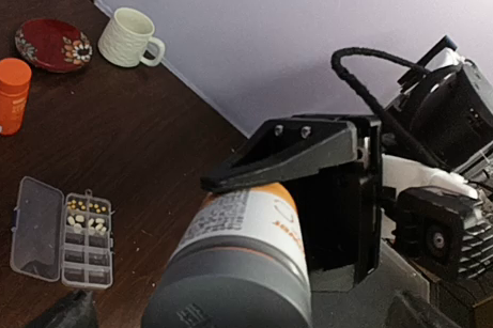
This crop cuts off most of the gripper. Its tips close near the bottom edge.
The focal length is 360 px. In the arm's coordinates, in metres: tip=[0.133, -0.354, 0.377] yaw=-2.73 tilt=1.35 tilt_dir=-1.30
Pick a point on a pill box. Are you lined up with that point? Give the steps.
Pill box: pixel (52, 250)
Going straight down, the gripper lands at: (243, 317)
Gap right in the image ≈ -0.057 m
Gap up in the image ≈ 0.167 m
Image right, in the arm's axes = (cos(yaw), sin(yaw)) = (cos(-2.73), sin(-2.73)) = (-0.916, -0.400)
Image up, in the arm's axes = (-sin(yaw), cos(yaw)) = (0.400, -0.916)
Move = gap right × image right + gap up × image up = -0.057 × (-0.916, -0.400) + 0.167 × (0.400, -0.916) = (0.119, -0.130) m
New position = tip + move = (0.133, -0.354) + (0.119, -0.130) = (0.252, -0.484) m
Length of the move = √(0.119² + (-0.130)²) = 0.176 m
Lined up (within 0.02 m)? 0.176 ≥ 0.02, so no
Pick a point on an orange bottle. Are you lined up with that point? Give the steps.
Orange bottle: pixel (12, 72)
Going straight down, the gripper lands at: (243, 317)
Gap right in the image ≈ -0.202 m
Gap up in the image ≈ 0.316 m
Image right, in the arm's axes = (cos(yaw), sin(yaw)) = (cos(-2.73), sin(-2.73)) = (-0.916, -0.400)
Image up, in the arm's axes = (-sin(yaw), cos(yaw)) = (0.400, -0.916)
Move = gap right × image right + gap up × image up = -0.202 × (-0.916, -0.400) + 0.316 × (0.400, -0.916) = (0.311, -0.209) m
New position = tip + move = (0.133, -0.354) + (0.311, -0.209) = (0.444, -0.563) m
Length of the move = √(0.311² + (-0.209)²) = 0.375 m
Lined up (within 0.02 m)? 0.375 ≥ 0.02, so no
